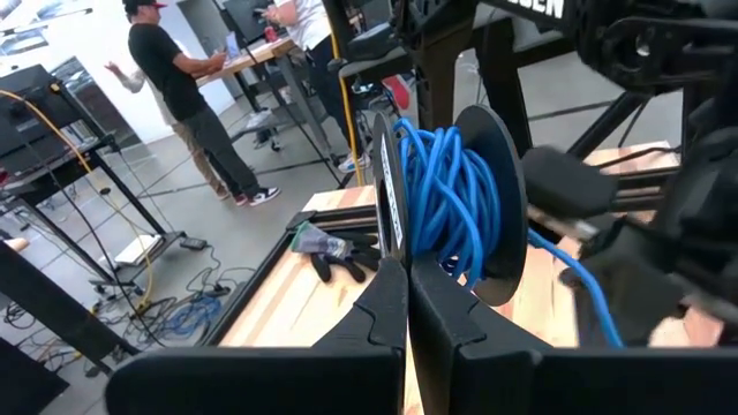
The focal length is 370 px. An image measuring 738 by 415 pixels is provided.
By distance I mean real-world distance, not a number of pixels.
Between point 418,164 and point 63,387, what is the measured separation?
284.0 centimetres

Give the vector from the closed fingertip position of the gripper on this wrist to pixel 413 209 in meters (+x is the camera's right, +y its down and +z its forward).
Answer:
(0.003, -0.020, 0.007)

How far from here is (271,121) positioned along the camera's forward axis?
11.543 feet

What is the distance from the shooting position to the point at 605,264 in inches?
6.46

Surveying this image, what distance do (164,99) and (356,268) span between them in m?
2.618

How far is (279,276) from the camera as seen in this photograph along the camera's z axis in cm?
77.7

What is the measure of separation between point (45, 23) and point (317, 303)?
565.0 centimetres

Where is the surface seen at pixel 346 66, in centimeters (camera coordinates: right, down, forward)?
(-6.9, -39.3, 101.2)

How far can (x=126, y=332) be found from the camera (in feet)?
7.527

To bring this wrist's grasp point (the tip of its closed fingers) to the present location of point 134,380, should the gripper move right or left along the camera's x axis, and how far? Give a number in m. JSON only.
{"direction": "left", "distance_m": 0.032}

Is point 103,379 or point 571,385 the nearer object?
point 571,385

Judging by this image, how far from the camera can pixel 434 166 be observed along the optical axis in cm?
11.8

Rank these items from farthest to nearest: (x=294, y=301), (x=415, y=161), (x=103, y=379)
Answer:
(x=103, y=379), (x=294, y=301), (x=415, y=161)

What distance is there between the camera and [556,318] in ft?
1.539

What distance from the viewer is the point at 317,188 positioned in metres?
2.906

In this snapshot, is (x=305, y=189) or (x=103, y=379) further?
(x=305, y=189)

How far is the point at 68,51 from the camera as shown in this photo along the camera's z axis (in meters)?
4.448

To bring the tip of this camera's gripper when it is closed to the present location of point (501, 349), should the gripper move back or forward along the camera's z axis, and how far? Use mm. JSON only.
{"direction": "back", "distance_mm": 53}

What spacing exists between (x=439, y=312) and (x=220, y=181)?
3.578 m

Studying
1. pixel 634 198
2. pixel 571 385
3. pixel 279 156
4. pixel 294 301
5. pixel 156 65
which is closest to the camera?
pixel 571 385

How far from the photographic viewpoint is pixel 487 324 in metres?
0.065

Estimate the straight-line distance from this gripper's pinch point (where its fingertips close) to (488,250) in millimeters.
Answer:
32

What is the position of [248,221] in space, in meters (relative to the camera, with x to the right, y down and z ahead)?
(-0.956, 0.086, 2.895)

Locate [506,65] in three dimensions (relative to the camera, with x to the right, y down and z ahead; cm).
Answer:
(33.2, -35.9, 91.4)

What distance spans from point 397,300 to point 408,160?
5.9 centimetres

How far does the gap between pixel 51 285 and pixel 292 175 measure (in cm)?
193.6

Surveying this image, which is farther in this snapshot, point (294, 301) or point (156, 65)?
point (156, 65)
